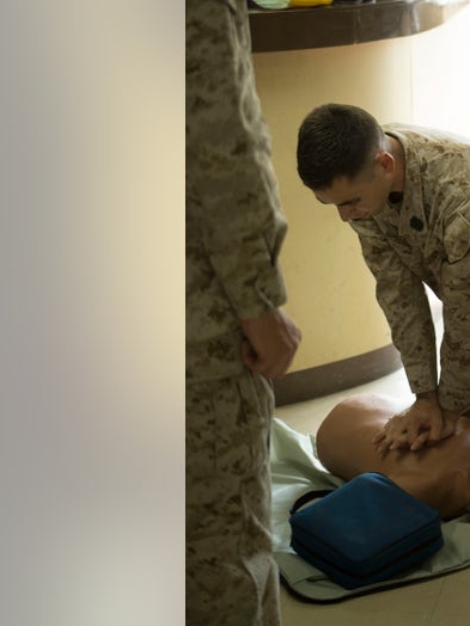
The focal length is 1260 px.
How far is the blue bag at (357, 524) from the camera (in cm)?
227.0
